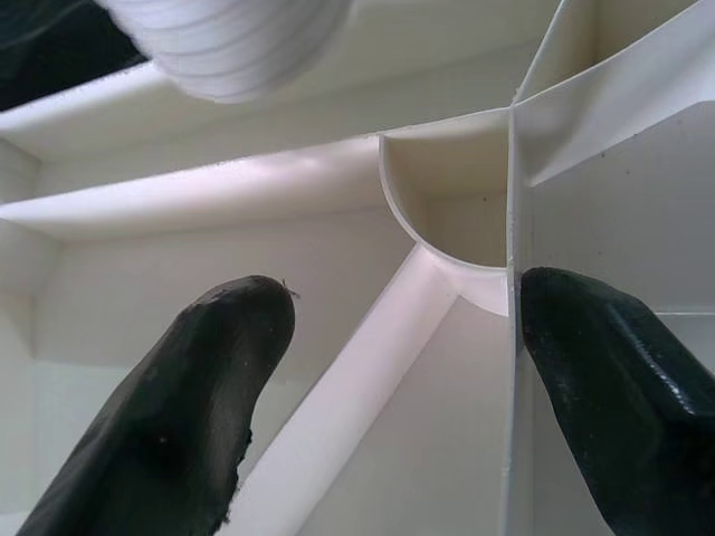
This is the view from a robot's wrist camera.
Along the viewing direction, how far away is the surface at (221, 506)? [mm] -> 71 millimeters
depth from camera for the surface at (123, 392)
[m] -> 0.062 meters
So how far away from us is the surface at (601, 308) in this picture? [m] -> 0.072 meters
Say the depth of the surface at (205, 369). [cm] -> 6.5 centimeters
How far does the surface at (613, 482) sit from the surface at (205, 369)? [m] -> 0.062 meters
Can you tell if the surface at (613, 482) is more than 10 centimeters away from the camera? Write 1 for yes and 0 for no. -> 0
